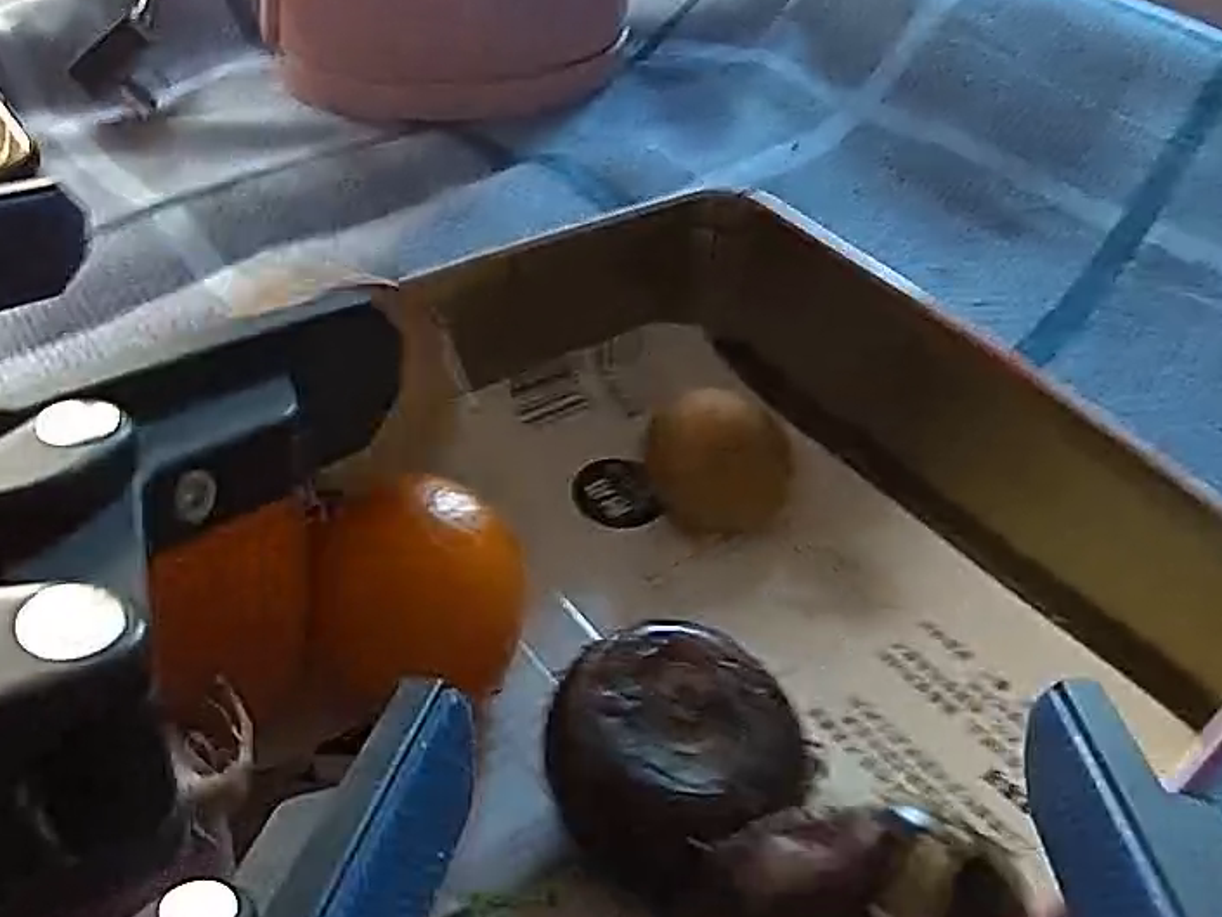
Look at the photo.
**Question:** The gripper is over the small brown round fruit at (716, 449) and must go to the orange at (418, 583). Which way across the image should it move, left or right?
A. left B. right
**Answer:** A

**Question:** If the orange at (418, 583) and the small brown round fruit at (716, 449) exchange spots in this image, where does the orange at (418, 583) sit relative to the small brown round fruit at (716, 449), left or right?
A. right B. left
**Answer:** A

